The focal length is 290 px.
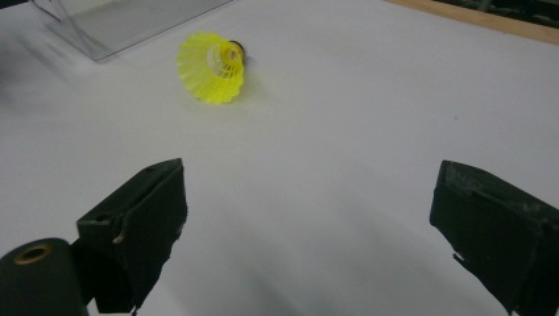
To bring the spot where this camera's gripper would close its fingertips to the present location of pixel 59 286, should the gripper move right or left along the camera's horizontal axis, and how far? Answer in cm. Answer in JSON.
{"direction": "left", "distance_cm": 4.8}

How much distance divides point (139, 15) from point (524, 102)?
472mm

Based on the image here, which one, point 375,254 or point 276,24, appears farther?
point 276,24

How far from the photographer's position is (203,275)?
172 millimetres

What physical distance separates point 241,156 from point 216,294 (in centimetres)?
10.4

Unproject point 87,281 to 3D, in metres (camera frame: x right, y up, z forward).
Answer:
(-0.043, -0.028, 0.064)

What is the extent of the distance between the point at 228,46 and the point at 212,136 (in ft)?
0.30

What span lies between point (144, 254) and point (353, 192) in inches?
6.29

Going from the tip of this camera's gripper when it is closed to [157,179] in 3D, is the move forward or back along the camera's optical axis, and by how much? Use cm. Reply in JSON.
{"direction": "back", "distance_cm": 3.6}

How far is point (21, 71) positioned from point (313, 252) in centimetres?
38.5

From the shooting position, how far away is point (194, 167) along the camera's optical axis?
225 mm

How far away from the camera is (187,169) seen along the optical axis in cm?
22.4

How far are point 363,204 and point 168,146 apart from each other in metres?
0.16

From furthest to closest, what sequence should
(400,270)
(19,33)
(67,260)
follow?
1. (19,33)
2. (400,270)
3. (67,260)

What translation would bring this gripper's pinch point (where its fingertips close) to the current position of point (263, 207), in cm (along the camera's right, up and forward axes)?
(-2.0, -2.8, 8.7)

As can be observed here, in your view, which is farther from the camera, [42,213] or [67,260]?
[42,213]

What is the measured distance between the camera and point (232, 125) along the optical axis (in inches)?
9.96

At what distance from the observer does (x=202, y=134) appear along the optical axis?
24.8cm

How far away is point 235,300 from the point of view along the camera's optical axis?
16.2 cm

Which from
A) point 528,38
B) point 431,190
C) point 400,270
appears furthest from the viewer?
point 528,38

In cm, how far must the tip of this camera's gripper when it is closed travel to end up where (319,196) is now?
9.5

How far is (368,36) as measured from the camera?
0.34 metres

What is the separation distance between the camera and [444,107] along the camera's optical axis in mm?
257

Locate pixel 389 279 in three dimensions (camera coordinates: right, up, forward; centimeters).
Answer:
(6.4, -7.1, 16.5)

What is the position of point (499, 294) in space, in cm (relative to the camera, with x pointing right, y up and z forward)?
(5.2, -3.2, 6.7)

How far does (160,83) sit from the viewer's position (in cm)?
29.9

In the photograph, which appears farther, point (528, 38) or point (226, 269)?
point (528, 38)
